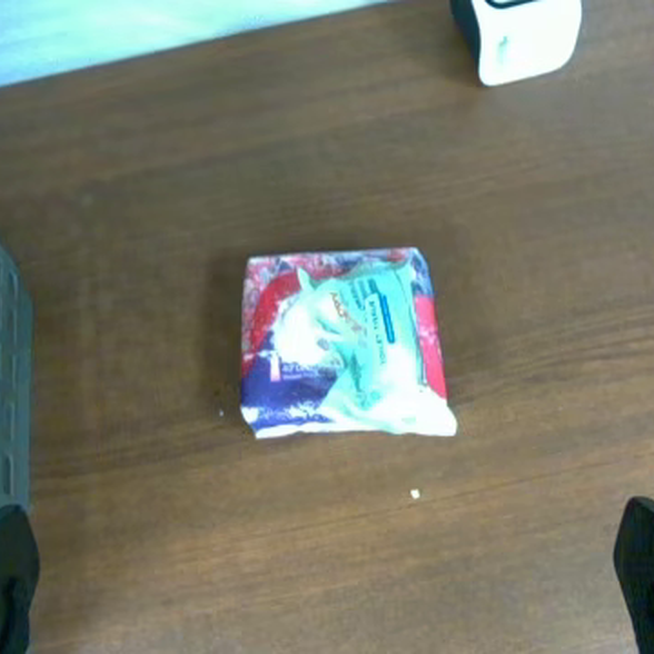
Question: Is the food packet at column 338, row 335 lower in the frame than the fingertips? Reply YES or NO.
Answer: NO.

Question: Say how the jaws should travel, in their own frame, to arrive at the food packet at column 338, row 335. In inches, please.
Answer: 0.2 inches to the right / 3.8 inches down / 10.5 inches forward.

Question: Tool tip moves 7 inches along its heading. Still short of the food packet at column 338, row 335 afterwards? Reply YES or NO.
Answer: YES.

